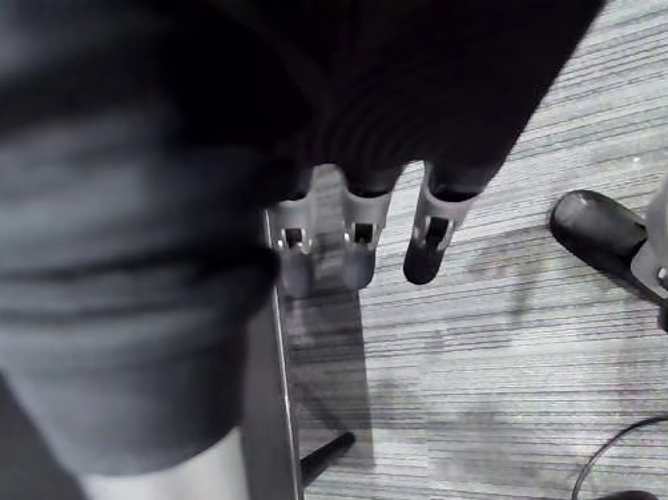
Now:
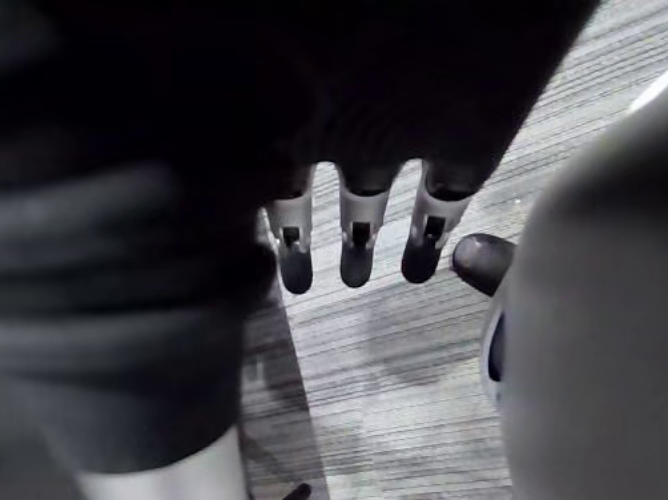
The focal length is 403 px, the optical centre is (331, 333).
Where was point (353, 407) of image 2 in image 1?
[411, 363]
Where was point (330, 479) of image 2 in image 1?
[376, 432]
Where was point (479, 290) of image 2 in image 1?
[573, 254]
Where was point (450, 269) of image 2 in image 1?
[543, 228]
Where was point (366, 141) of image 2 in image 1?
on the gripper
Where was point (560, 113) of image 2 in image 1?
out of view
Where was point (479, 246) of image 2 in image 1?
[585, 203]
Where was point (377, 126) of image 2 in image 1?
on the gripper
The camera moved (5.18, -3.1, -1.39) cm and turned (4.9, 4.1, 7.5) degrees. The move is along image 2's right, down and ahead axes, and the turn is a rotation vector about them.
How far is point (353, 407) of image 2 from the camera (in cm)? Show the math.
Same point in image 1: (411, 363)
Lens distortion: small
Corrected for the turn = (411, 363) rotated by (-4.9, -4.1, -7.5) degrees = (387, 388)
Shift in x = 387 - 353 = 34 px
Pixels from centre = 387 - 331 = 56 px
Depth = (focal length · move right - pixels from centre · move ahead) / shift = (403 · 5.18 - 56 · (-1.39)) / 34 = (2087.54 - (-77.84)) / 34 = 2165.38 / 34 = 63.7 cm
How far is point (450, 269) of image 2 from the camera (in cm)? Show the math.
Same point in image 1: (543, 228)
Lens distortion: small
Corrected for the turn = (543, 228) rotated by (-4.9, -4.1, -7.5) degrees = (491, 243)
Shift in x = 491 - 450 = 41 px
Pixels from centre = 491 - 331 = 160 px
Depth = (focal length · move right - pixels from centre · move ahead) / shift = (403 · 5.18 - 160 · (-1.39)) / 41 = (2087.54 - (-222.4)) / 41 = 2309.94 / 41 = 56.3 cm
